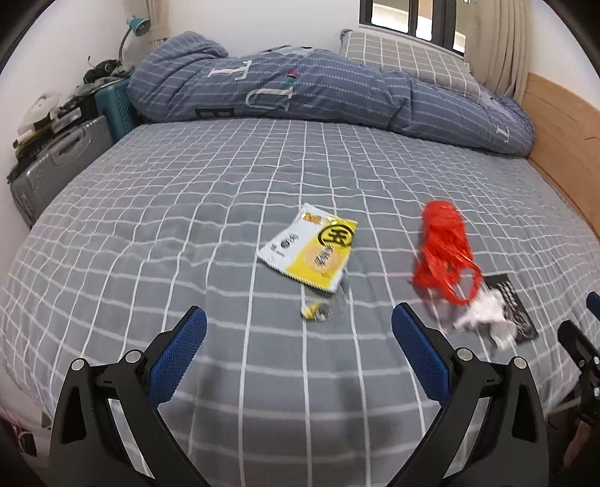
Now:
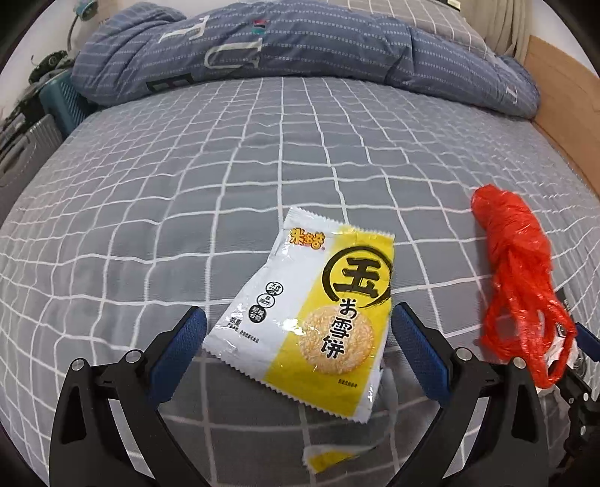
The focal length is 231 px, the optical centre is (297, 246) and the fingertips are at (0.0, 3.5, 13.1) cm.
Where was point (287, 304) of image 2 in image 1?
[299, 243]
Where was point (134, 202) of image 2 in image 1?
[207, 195]
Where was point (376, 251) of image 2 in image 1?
[346, 227]
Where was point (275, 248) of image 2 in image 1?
[295, 220]
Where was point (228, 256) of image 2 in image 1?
[270, 225]
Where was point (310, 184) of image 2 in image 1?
[317, 196]
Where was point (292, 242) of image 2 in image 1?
[304, 219]
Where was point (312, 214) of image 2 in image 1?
[316, 208]
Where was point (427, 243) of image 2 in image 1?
[382, 230]
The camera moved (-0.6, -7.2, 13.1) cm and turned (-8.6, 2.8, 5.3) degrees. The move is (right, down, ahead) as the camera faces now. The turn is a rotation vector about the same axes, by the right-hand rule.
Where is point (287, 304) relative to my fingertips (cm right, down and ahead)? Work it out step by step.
Same point in image 1: (299, 243)
Lens distortion: small
Corrected for the turn = (299, 243) rotated by (8.6, -2.8, -5.3) degrees = (286, 208)
Shift in y = 208 − 304 = -96 px
Pixels from centre = 208 − 246 = -38 px
Depth = (focal length × move down − pixels from centre × move ahead) / shift = (231 × (-7.2) − (-38) × 13.1) / (-96) = (-1663.2 − (-497.8)) / (-96) = -1165.4 / (-96) = 12.1 cm
Right of the camera = (x − centre x) × depth / focal length = (287 − 297) × 12.1 / 231 = -0.5 cm
Down from the camera = (y − centre y) × depth / focal length = (304 − 246) × 12.1 / 231 = 3.0 cm
From the fingertips = (right, down, depth) − fingertips = (-0.5, 3.0, 12.1) − (0.0, 3.5, 13.1) = (-0.5, -0.5, -1.0) cm
Between the fingers? yes
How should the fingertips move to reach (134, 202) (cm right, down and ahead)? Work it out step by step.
Same point in image 1: (207, 195)
Lens distortion: too large to triangulate
Estimated depth ≈ 18.2 cm
Right of the camera ≈ -15.9 cm
Down from the camera ≈ -4.3 cm
From the fingertips = (right, down, depth) − fingertips = (-15.9, -4.3, 18.2) − (0.0, 3.5, 13.1) = (-15.9, -7.8, 5.1) cm
Between the fingers? no
